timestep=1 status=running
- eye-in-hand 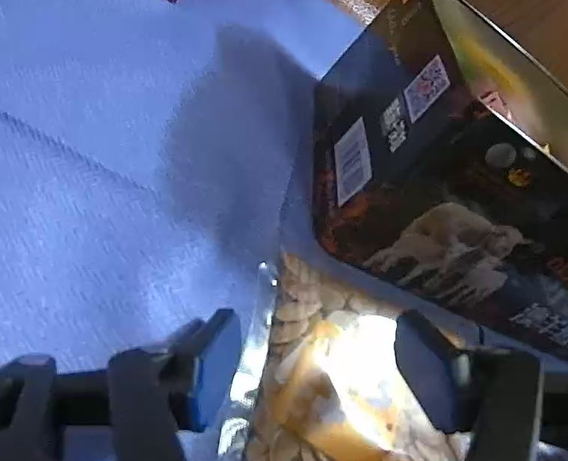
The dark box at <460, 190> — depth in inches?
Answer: approx. 7.1 inches
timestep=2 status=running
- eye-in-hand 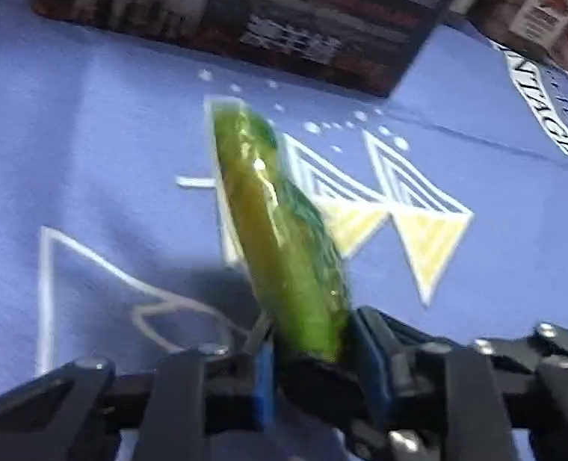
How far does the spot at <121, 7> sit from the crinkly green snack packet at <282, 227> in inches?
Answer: approx. 5.7 inches
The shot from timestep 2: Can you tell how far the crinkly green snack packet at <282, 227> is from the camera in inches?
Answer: approx. 5.5 inches
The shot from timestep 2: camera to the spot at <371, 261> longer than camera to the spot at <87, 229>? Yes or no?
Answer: yes
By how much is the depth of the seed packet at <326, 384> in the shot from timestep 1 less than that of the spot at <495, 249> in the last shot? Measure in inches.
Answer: 3.7 inches
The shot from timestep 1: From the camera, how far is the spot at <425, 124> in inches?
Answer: approx. 6.8 inches
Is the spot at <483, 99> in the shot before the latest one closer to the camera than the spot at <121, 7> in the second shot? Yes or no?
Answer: yes
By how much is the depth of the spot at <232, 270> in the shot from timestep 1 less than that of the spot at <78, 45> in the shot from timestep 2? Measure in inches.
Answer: 1.7 inches
